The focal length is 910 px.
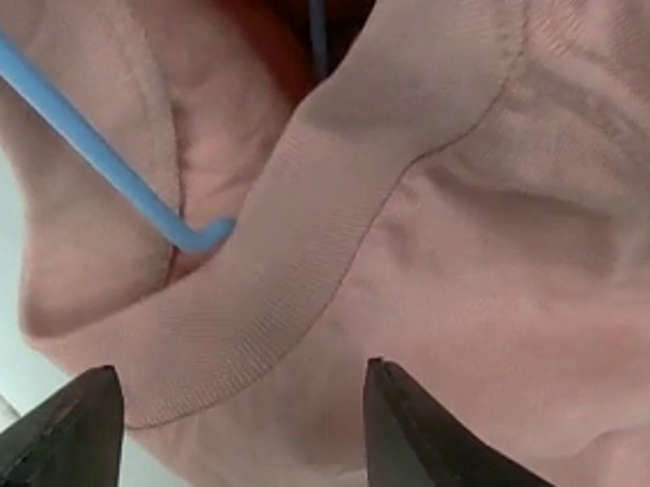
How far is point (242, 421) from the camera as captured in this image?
0.165m

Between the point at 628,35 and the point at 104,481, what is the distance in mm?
98

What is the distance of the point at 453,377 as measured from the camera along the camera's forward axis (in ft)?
0.541

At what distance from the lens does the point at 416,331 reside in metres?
0.162

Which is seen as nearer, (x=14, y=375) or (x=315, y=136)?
(x=315, y=136)

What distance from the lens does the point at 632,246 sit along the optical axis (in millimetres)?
155

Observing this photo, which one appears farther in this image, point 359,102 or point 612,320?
point 612,320

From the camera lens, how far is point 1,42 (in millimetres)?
105

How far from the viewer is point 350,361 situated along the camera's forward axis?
161 millimetres

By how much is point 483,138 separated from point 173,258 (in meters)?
0.058

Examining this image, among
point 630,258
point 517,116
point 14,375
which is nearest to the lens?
point 517,116

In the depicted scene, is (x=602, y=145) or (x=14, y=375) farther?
(x=14, y=375)

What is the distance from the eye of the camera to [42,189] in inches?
5.82

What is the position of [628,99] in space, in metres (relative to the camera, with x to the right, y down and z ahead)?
(0.043, -0.020, 0.133)

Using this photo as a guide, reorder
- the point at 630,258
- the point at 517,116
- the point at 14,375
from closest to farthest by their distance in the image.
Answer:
1. the point at 517,116
2. the point at 630,258
3. the point at 14,375

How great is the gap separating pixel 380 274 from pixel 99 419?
0.053 m

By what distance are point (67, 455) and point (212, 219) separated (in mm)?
58

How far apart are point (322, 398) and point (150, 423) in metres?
0.032

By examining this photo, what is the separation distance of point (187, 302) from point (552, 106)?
6.8 cm

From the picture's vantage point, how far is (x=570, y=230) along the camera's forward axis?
0.505 feet

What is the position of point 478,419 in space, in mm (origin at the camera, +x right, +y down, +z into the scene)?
(28, 32, 165)

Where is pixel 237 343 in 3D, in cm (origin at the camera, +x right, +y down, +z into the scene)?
(-1.5, 1.8, 15.9)

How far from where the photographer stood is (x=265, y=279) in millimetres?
154
